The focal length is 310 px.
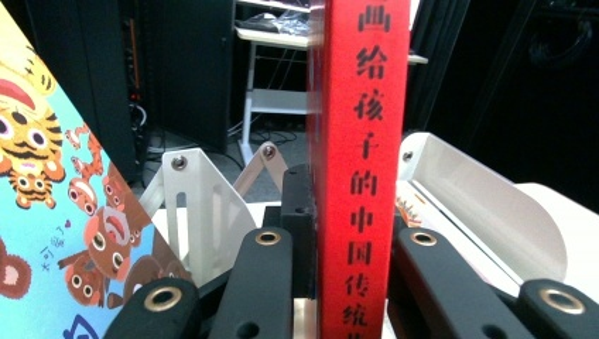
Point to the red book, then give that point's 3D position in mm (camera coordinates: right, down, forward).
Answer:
(359, 175), at (11, 1, 55)

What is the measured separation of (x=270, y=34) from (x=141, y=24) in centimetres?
72.2

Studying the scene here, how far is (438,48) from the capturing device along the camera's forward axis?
1457 millimetres

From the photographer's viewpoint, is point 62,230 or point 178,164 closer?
point 62,230

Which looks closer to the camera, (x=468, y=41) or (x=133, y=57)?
(x=468, y=41)

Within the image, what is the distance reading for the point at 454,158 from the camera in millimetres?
235

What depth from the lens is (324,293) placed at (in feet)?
0.201

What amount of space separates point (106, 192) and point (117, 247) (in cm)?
2.9

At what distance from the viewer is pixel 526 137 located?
4.563 feet

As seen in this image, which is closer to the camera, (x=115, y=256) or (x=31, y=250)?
(x=31, y=250)

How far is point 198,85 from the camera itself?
1.726 m

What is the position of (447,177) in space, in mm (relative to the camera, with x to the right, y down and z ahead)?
(116, 6, 241)

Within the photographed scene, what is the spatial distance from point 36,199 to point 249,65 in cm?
185.1

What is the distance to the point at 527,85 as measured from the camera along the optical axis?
139.6cm

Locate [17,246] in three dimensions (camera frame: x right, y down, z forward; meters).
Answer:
(-0.089, 0.024, 0.096)

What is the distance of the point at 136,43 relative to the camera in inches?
63.36

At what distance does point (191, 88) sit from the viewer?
68.89 inches

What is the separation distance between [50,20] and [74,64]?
15.2 centimetres
